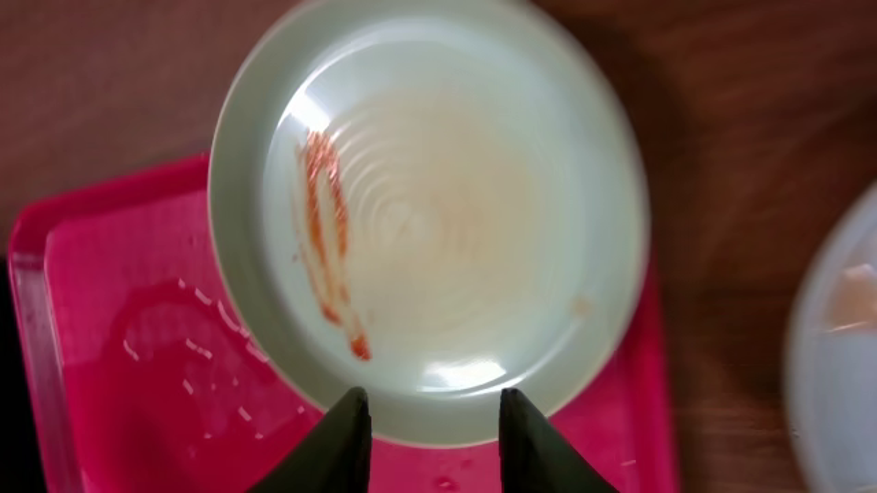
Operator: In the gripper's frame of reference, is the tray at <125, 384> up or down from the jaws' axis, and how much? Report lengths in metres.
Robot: down by 0.138
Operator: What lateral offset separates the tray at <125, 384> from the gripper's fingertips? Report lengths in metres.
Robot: left by 0.210
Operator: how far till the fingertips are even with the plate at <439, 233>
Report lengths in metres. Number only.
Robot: 0.107
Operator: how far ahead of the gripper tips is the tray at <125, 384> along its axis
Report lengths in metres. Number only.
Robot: 0.158
